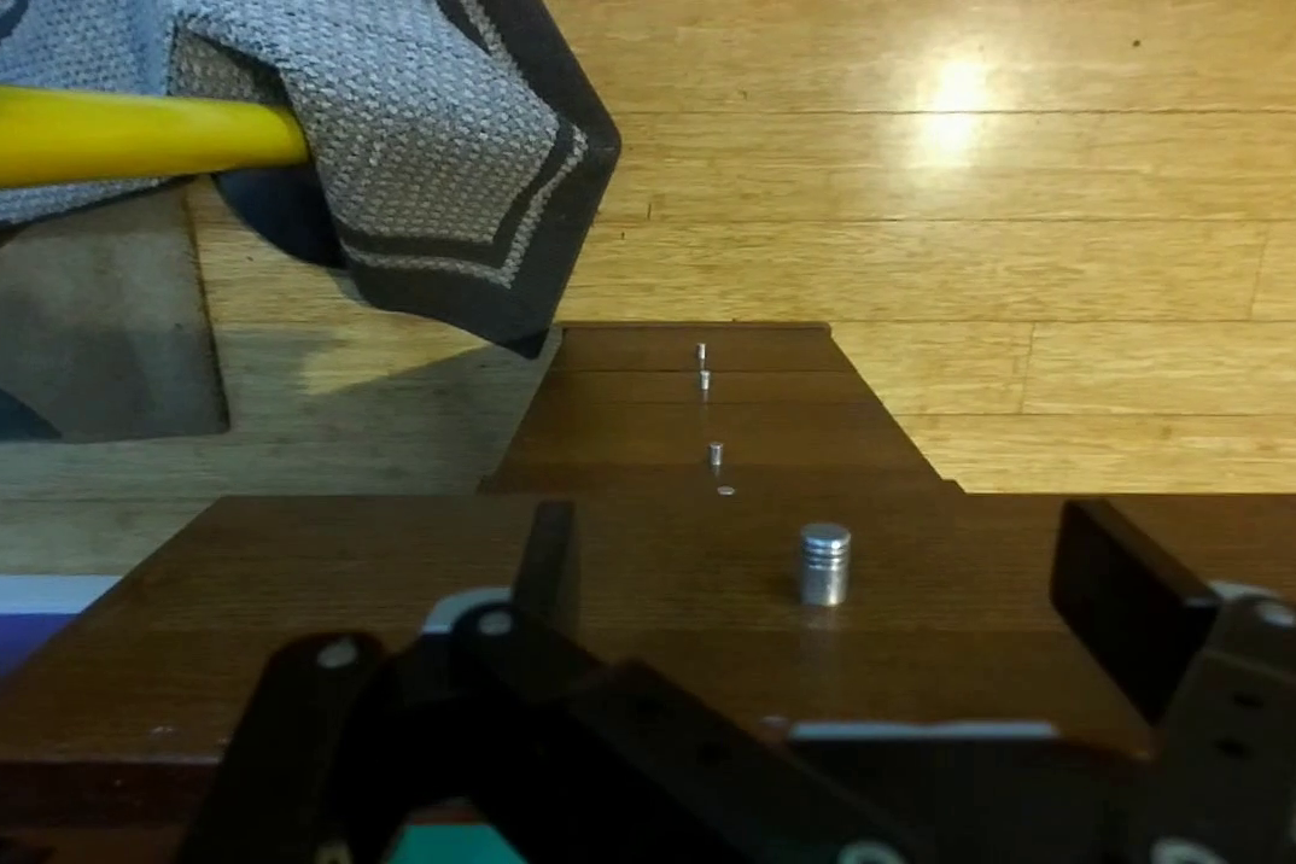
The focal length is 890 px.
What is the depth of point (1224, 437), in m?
1.249
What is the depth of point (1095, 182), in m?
1.141
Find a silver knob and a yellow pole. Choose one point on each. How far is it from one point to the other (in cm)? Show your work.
Silver knob: pixel (824, 566), depth ≈ 20.0 cm
Yellow pole: pixel (92, 135), depth ≈ 65.4 cm
Difference across the image ≈ 51.7 cm
Depth difference = 65.4 − 20.0 = 45.4 cm
Straight-line distance = √(difference across the image² + depth difference²) = √(51.7² + 45.4²) = 68.8 cm
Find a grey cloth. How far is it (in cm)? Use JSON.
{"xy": [430, 153], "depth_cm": 99.0}
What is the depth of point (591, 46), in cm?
109.8
